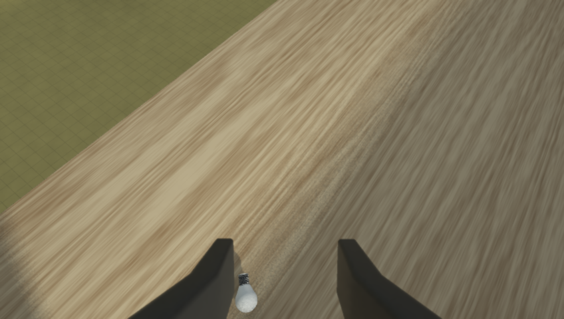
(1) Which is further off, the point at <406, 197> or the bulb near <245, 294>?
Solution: the point at <406, 197>
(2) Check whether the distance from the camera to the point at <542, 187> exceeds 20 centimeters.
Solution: yep
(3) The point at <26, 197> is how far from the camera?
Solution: 44 centimeters
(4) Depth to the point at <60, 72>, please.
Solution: 143 centimeters
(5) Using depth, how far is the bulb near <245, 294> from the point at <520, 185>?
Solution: 46 centimeters
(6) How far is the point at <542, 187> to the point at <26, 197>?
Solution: 77 centimeters
